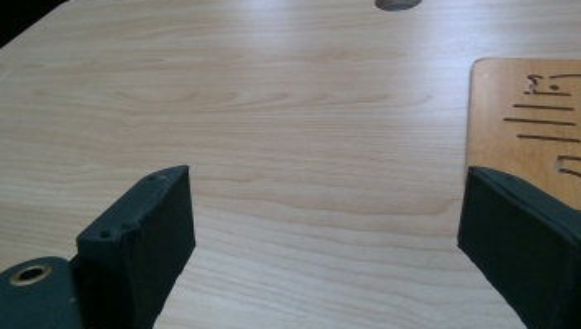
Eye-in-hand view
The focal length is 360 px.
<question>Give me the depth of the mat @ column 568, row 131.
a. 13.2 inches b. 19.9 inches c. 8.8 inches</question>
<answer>c</answer>
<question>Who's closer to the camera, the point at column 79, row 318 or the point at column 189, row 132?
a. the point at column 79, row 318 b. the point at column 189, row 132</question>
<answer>a</answer>
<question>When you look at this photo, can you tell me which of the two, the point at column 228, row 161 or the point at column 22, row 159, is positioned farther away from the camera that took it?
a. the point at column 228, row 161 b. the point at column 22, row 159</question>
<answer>b</answer>
